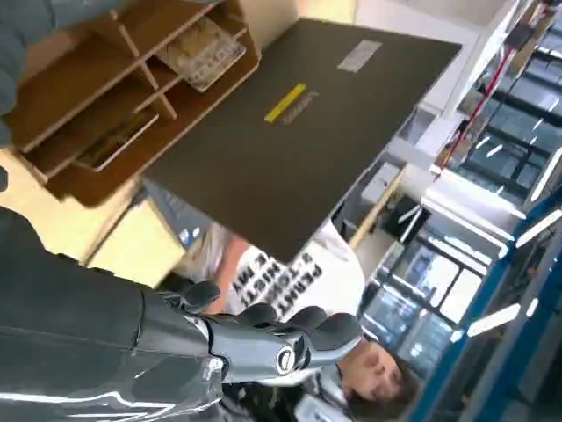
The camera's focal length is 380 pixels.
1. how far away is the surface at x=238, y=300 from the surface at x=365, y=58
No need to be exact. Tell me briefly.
About 775mm apart.
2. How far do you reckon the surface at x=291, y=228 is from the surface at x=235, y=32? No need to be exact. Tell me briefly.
My estimate is 179mm.
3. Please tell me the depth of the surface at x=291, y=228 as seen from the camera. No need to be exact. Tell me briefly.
Around 368mm.
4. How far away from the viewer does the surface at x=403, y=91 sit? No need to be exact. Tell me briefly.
It's about 447mm away.
